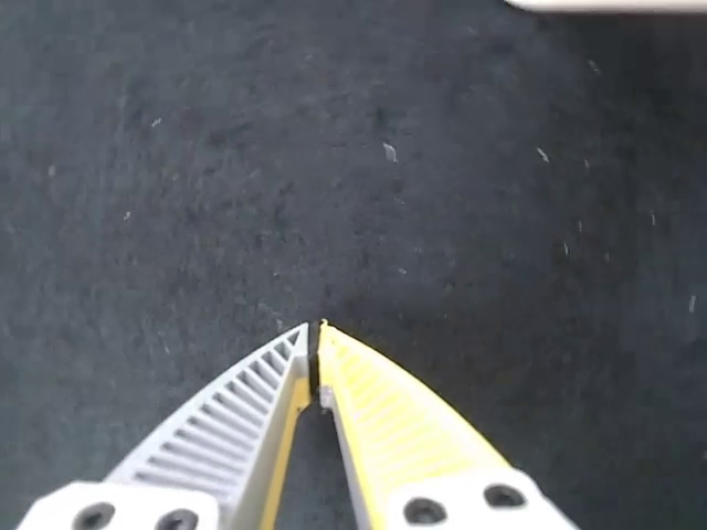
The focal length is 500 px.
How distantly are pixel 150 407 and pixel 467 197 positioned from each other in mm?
104

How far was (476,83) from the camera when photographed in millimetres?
145

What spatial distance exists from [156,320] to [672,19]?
173 millimetres

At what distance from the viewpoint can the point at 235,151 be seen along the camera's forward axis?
0.141 meters

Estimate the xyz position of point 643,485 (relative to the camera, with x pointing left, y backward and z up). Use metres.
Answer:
(-0.082, -0.137, -0.062)

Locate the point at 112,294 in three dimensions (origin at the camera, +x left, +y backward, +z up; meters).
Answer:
(0.062, -0.136, -0.010)

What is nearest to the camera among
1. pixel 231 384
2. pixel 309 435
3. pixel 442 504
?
pixel 442 504

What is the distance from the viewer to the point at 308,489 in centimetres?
13.2

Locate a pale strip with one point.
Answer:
(608, 6)

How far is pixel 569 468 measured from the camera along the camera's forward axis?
136 millimetres

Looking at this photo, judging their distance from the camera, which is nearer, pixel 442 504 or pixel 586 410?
pixel 442 504

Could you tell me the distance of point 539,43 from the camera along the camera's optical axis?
0.147m

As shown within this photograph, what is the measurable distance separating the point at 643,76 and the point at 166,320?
153 millimetres

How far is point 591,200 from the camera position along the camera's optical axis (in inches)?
5.63

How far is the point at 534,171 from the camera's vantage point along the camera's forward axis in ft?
0.470

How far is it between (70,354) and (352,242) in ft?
0.267

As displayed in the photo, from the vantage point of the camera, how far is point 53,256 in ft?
0.449

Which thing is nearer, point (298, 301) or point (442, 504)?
point (442, 504)
